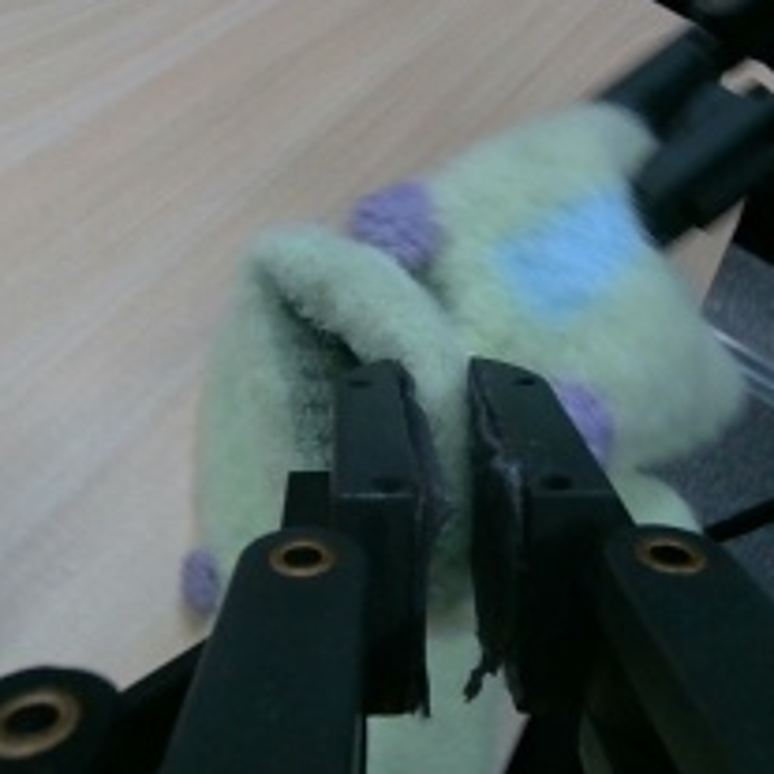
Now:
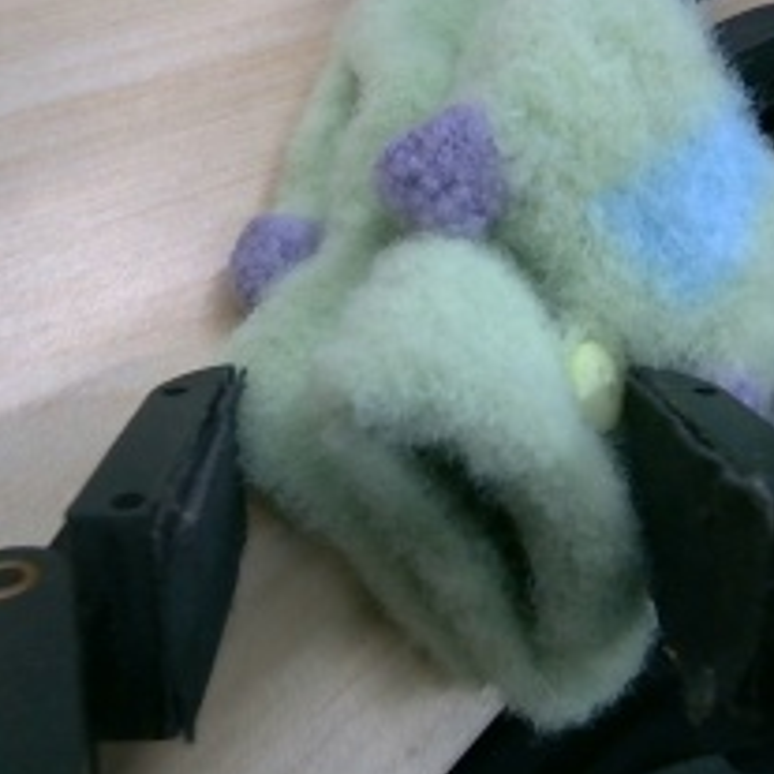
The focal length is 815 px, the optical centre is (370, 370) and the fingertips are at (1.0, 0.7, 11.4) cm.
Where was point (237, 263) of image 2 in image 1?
[185, 591]
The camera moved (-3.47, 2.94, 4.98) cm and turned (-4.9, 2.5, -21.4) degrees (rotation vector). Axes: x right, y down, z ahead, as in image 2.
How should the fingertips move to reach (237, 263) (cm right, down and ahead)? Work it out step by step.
Same point in image 1: (185, 591)
Lens distortion: small
Corrected for the turn = (185, 591) rotated by (4.9, -2.5, 21.4) degrees = (96, 433)
Parallax in y = 433 − 263 = 170 px
Pixels from centre = 433 − 370 = 63 px
Depth = (focal length × move down − pixels from centre × move ahead) ÷ parallax = (815 × 2.94 − 63 × 4.98) ÷ 170 = (2396.1 − 313.74) ÷ 170 = 2082.36 ÷ 170 = 12.2 cm
Right of the camera = (x − centre x) × depth ÷ focal length = (237 − 370) × 12.2 ÷ 815 = -2.0 cm
Down from the camera = (y − centre y) × depth ÷ focal length = (263 − 370) × 12.2 ÷ 815 = -1.6 cm
Offset = (right, down, depth) − fingertips = (-2.0, -1.6, 12.2) − (1.0, 0.7, 11.4) = (-3.0, -2.3, 0.8) cm
If I closed now, would that point be between the fingertips? no
